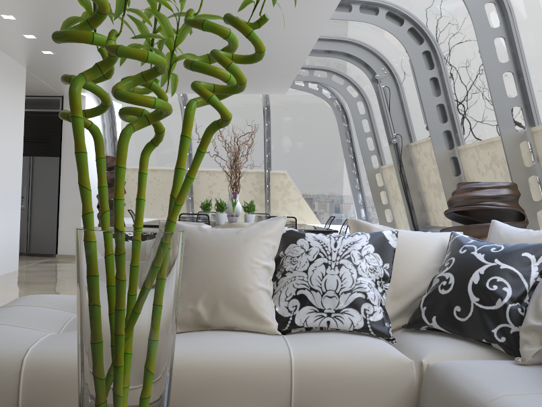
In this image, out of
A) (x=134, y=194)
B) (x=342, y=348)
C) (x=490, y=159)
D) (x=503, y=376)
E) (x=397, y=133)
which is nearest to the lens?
(x=503, y=376)

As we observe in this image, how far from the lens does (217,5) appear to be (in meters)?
5.67

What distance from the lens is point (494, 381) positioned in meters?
1.83

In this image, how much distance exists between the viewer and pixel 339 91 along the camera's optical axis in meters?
9.44

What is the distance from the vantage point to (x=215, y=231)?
8.65ft

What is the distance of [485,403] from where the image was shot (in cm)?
169

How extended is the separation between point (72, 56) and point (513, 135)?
18.7 feet

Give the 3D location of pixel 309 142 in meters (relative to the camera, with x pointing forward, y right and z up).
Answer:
(11.26, 0.73, 1.15)

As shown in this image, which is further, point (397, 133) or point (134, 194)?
point (134, 194)

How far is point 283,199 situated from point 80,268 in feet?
34.5

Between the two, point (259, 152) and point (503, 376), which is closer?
point (503, 376)

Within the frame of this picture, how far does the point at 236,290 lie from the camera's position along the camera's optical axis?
2.44m

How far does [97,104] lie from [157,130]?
10.6m

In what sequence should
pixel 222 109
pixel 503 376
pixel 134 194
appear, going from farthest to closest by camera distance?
pixel 134 194 → pixel 503 376 → pixel 222 109

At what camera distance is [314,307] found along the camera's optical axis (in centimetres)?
246

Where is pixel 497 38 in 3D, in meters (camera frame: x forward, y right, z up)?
(5.14, 1.98, 1.44)

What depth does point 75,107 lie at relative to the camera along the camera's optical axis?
1096 mm

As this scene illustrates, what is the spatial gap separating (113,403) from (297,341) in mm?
1317

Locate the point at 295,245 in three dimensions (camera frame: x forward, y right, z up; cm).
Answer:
(265, 11, -19)

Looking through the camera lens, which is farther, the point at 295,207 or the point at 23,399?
the point at 295,207

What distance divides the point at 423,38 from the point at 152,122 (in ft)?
19.3

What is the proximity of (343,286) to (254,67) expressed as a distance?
6.04 meters

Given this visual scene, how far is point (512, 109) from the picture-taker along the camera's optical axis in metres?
5.18
